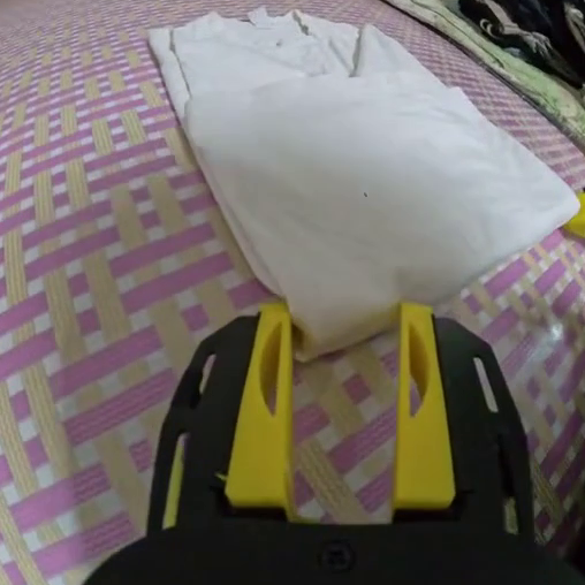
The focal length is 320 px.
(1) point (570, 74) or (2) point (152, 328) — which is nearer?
(2) point (152, 328)

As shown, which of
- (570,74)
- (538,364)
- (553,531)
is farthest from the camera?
(570,74)

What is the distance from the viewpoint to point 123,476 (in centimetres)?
11.3

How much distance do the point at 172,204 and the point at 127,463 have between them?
0.446 feet

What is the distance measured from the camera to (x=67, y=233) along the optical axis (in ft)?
0.534

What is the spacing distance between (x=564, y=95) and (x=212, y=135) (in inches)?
27.34

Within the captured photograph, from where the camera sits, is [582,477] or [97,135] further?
[97,135]

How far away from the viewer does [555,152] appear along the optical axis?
35.6cm

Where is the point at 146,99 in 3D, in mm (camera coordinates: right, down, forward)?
(-128, -159, 236)

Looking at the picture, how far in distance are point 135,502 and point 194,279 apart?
10.4 centimetres

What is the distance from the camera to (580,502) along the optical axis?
0.123 metres

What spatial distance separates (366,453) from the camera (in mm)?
132

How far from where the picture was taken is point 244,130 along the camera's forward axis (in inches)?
7.60

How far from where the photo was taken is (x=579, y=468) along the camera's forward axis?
0.134 m

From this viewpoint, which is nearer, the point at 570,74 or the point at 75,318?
the point at 75,318

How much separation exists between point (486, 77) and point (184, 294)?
0.644 meters

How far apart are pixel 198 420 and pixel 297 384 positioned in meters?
0.070

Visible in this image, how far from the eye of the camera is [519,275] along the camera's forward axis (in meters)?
0.204

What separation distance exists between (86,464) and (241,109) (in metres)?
0.219

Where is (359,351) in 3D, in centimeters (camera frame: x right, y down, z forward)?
(3.3, 2.9, 15.5)

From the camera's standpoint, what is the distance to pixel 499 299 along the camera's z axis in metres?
0.189

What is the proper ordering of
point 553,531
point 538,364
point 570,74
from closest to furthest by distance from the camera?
point 553,531, point 538,364, point 570,74

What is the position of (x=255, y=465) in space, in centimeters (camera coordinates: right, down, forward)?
(-1.0, 3.9, 6.8)
